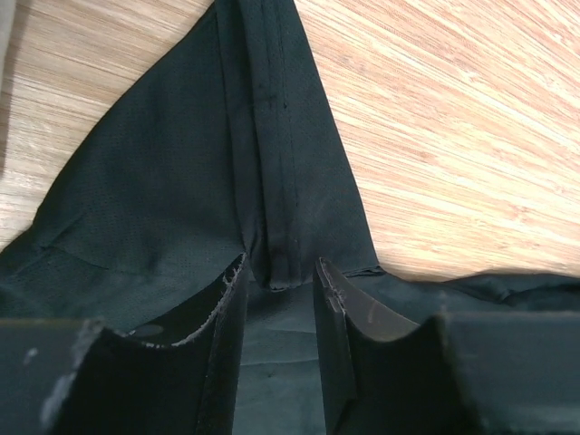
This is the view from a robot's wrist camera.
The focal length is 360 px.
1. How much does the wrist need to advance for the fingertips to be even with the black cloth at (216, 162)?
1.4 in
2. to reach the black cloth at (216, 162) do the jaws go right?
no
